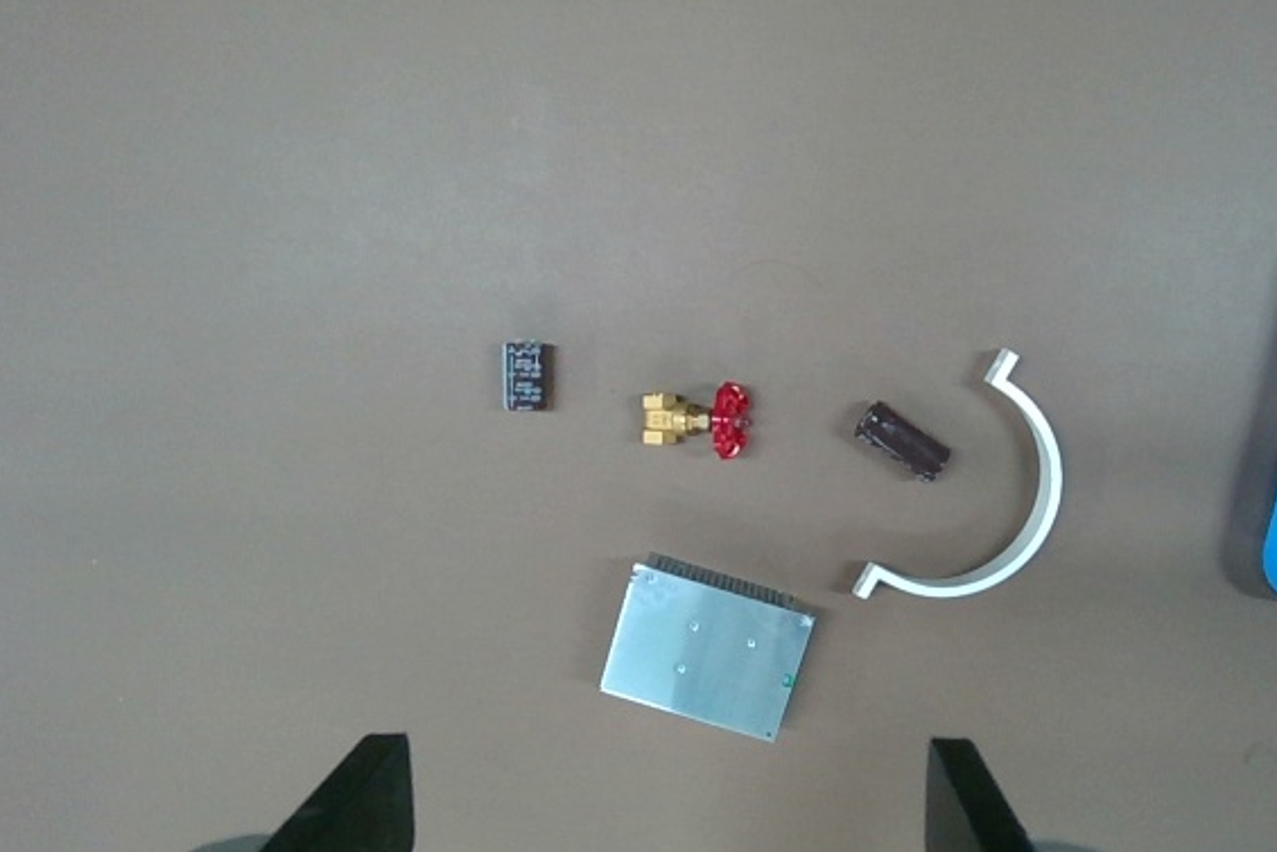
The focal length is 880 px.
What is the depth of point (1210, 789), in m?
0.649
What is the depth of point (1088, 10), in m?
0.572
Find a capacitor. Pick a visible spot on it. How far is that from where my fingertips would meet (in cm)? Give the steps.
Where the fingertips would meet: pixel (668, 786), depth ≈ 16.4 cm
Capacitor: pixel (905, 437), depth ≈ 59.7 cm
Ahead = object depth − fingertip depth = 59.7 − 16.4 = 43.3 cm
Right of the fingertips ≈ 13.4 cm
Down from the fingertips ≈ -7.4 cm
Straight-line distance = √(ahead² + right² + down²) = √(43.3² + 13.4² + (-7.4)²) = 45.9 cm
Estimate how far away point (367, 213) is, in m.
0.615
